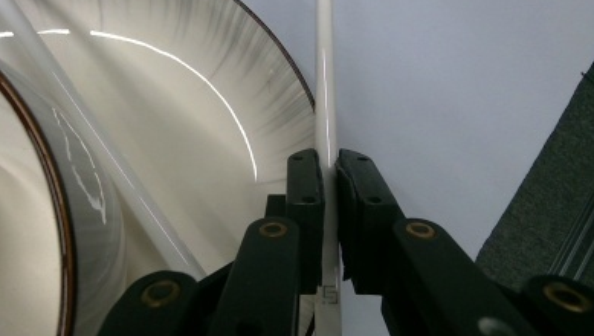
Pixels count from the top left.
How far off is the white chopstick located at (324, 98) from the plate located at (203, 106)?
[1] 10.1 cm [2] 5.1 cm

[2]

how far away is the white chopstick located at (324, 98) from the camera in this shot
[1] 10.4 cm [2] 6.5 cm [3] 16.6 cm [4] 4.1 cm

[1]

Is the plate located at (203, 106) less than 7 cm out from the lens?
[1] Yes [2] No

[2]

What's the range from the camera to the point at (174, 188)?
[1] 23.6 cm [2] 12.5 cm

[2]

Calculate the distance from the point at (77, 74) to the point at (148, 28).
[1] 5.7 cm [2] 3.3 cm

[2]

